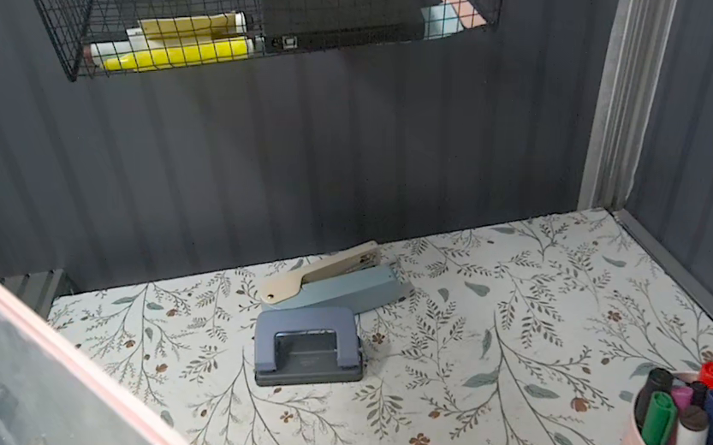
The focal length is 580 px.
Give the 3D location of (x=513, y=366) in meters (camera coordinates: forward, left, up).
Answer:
(0.553, -0.154, -0.133)

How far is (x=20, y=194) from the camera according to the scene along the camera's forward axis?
67.5 centimetres

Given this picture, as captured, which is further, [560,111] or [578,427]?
[560,111]

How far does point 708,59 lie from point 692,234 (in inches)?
7.19

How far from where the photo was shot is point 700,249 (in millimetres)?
666

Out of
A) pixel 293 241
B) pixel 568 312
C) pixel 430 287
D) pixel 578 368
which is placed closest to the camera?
pixel 578 368

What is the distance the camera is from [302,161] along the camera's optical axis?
715mm

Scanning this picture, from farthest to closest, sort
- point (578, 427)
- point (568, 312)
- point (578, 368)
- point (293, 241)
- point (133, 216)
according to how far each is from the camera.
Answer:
point (293, 241)
point (133, 216)
point (568, 312)
point (578, 368)
point (578, 427)

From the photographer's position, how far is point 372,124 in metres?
0.708

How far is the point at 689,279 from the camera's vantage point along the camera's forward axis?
642mm

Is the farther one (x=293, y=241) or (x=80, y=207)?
(x=293, y=241)

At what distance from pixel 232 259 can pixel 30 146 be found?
260 millimetres

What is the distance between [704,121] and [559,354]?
29.5 centimetres

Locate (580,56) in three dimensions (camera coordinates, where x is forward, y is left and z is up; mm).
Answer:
(712, -270, 183)

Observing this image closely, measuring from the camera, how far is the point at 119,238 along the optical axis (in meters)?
0.722

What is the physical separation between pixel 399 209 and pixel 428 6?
0.977 ft

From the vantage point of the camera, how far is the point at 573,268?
67.0 cm

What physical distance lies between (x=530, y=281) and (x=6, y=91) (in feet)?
1.961

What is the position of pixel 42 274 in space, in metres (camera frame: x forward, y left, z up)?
(0.719, 0.394, -0.063)

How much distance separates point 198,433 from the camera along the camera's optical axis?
0.513 metres

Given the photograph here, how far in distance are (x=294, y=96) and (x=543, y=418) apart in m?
0.418

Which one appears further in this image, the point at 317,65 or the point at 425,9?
the point at 317,65

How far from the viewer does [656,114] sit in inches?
28.02
